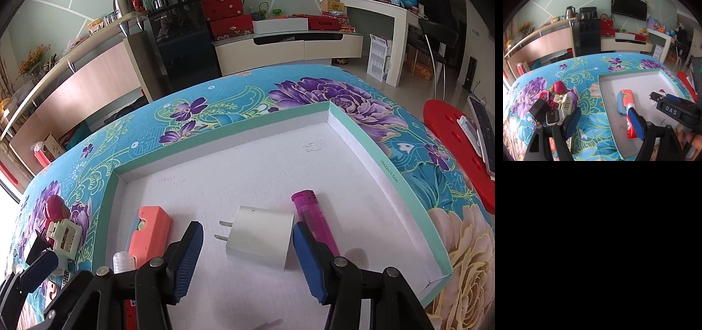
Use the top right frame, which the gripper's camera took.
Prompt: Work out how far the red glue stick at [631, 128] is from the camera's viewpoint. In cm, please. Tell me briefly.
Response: The red glue stick at [631, 128] sits about 12.2 cm away.

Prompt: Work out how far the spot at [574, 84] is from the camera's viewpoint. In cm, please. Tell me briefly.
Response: The spot at [574, 84] sits about 24.3 cm away.

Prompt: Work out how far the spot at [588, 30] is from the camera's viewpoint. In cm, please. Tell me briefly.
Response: The spot at [588, 30] sits about 88.3 cm away.

